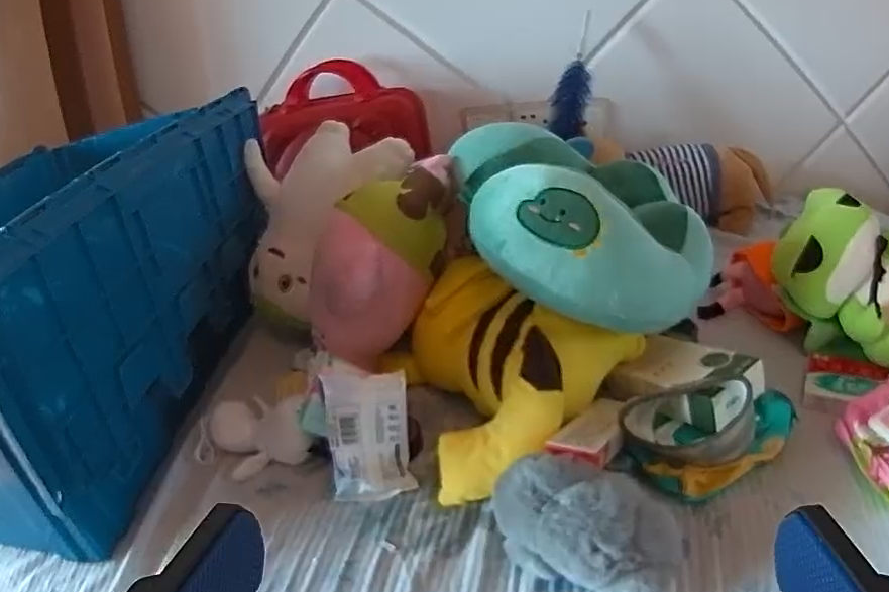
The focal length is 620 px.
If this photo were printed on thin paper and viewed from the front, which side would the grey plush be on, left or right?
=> Right.
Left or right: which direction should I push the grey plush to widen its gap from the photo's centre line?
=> Right.
